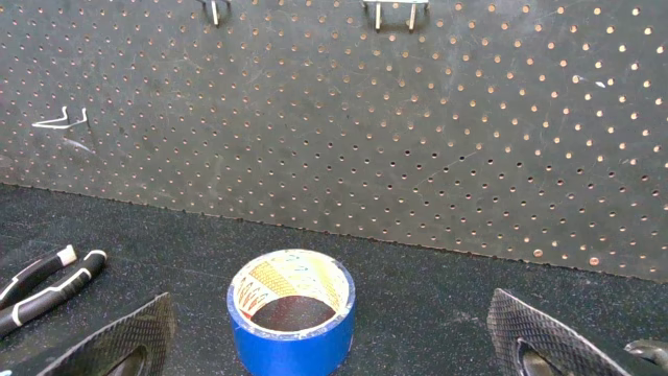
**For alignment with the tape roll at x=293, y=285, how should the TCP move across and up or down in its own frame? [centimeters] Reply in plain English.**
The in-plane displacement from the gripper axis to the tape roll at x=293, y=285 amounts to 3.6 centimetres left and 13.9 centimetres down.

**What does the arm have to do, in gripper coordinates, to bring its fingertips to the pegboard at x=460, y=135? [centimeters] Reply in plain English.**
In the end effector's own frame, reaching the pegboard at x=460, y=135 takes a move of 11.4 centimetres right, 3.0 centimetres down and 23.0 centimetres forward.

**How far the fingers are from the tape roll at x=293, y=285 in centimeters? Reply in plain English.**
Distance from the fingertips to the tape roll at x=293, y=285: 20.7 centimetres.

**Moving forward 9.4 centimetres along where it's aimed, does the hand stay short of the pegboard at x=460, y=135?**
yes

